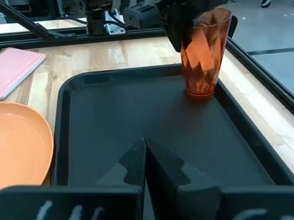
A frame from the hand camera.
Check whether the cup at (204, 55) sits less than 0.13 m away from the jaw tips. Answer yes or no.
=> No.
